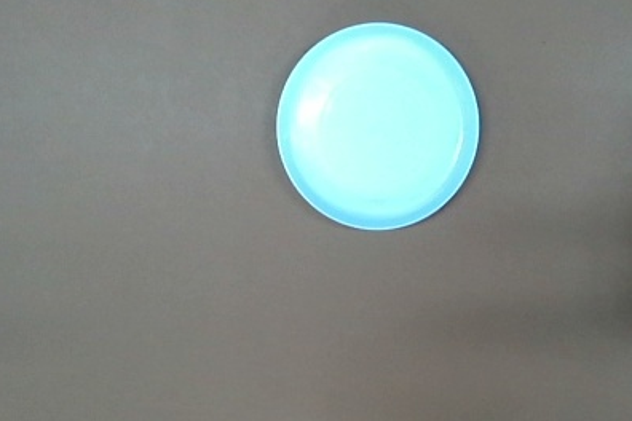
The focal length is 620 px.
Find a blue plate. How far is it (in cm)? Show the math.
Location: (379, 118)
Opposite edges: (378, 23), (378, 228)
Apparent size = 228 - 23 = 205 px
Actual size ~ 18.6 cm
Distance = focal length * actual size / apparent size = 620 * 18.6 / 205 = 56.3 cm
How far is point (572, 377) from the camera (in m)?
0.628
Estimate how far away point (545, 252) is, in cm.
60.4
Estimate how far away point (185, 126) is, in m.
0.589
